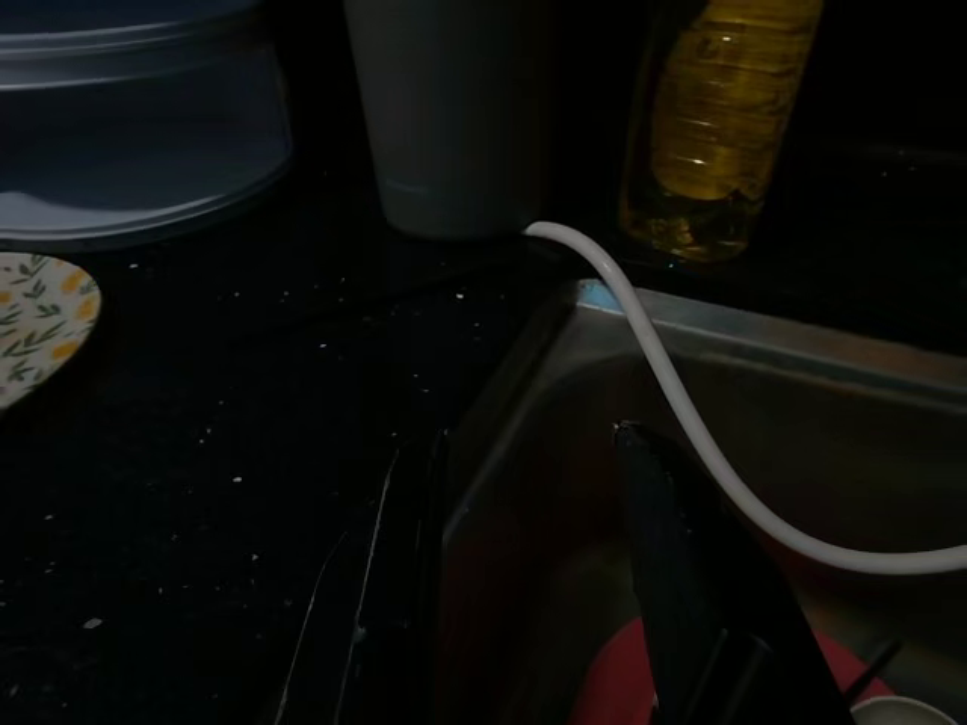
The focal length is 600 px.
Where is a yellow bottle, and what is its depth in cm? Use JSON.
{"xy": [722, 67], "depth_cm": 30.4}
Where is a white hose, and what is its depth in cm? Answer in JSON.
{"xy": [945, 559], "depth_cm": 30.0}
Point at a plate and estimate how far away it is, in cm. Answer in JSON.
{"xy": [49, 295], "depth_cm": 30.9}
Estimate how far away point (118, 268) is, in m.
0.345
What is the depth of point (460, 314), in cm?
30.7
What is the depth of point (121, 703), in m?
0.161
